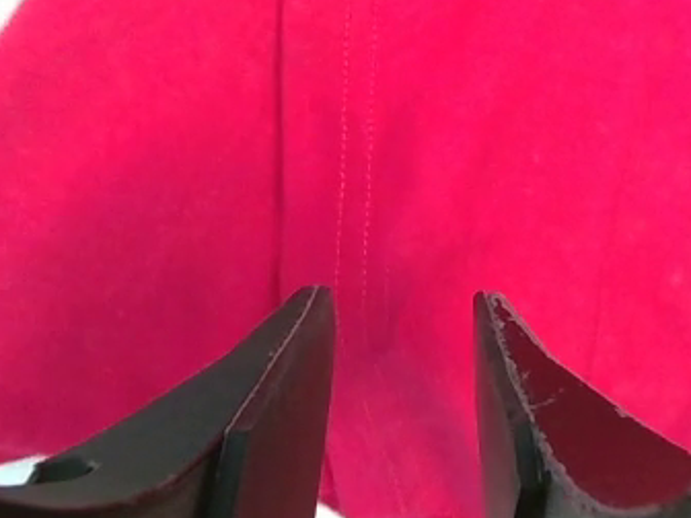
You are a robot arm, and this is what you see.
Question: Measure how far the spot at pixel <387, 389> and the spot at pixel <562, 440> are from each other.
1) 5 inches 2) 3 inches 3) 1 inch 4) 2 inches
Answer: 1

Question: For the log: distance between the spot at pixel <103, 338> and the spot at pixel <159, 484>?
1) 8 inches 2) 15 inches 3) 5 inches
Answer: 3

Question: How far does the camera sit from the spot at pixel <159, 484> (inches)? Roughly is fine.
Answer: 3 inches

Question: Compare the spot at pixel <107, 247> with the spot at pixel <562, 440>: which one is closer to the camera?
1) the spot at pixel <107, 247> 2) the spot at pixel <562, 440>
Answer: 2

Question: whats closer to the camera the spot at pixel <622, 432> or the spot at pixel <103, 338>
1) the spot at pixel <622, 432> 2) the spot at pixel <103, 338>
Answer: 1

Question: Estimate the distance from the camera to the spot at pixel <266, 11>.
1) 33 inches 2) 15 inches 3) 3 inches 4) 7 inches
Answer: 4

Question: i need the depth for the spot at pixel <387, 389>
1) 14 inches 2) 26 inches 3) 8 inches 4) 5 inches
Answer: 3

